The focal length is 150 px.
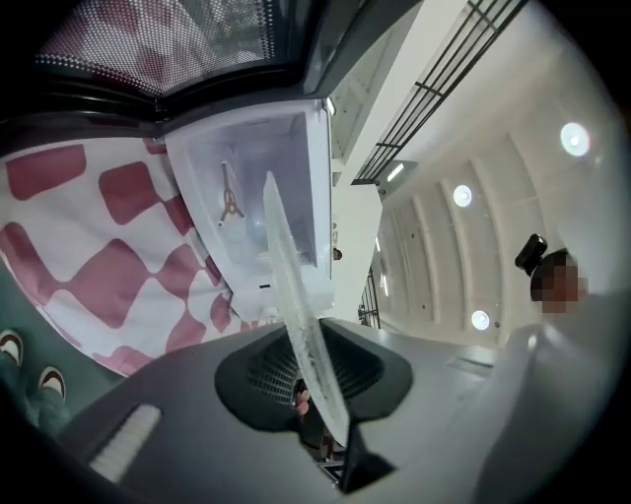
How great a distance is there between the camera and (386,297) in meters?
5.722

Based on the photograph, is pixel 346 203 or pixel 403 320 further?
pixel 403 320

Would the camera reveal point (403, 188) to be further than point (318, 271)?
Yes

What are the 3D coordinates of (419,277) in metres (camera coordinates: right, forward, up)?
(3.731, 4.569, -0.937)

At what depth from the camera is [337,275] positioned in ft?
11.311

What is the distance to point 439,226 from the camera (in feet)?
12.380

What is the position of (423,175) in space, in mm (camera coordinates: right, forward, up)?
(3436, 3754, 2344)

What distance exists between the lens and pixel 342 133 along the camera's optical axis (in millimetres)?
2924

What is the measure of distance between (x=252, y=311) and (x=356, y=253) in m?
3.439

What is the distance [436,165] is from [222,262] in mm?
5437

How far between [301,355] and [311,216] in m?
0.213

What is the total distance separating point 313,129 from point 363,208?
156.01 inches

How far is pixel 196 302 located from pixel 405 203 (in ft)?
20.959

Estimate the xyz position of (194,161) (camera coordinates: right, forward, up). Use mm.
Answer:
(-176, 167, 132)

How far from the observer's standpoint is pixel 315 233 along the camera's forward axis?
26.9 centimetres

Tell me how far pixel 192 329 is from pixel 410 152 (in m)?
4.684

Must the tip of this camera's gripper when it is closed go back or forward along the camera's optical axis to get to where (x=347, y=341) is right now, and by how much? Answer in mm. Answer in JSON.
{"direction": "back", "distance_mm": 33}

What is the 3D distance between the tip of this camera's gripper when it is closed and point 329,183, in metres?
0.189

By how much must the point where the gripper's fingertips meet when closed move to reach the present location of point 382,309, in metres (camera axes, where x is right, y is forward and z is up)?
(2.828, 5.505, -2.393)

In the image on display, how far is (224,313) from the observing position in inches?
10.99

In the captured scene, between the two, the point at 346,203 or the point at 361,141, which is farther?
the point at 346,203

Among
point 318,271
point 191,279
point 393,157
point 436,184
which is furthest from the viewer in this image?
point 436,184

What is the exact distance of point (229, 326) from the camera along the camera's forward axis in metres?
0.285

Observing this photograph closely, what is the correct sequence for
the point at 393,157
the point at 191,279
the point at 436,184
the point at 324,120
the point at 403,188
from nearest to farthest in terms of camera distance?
the point at 324,120 → the point at 191,279 → the point at 393,157 → the point at 436,184 → the point at 403,188

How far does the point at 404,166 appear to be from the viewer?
3.760 metres

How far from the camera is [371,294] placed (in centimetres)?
522.4

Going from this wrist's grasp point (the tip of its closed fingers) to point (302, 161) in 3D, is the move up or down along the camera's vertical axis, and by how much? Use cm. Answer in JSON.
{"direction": "up", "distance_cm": 19.3}
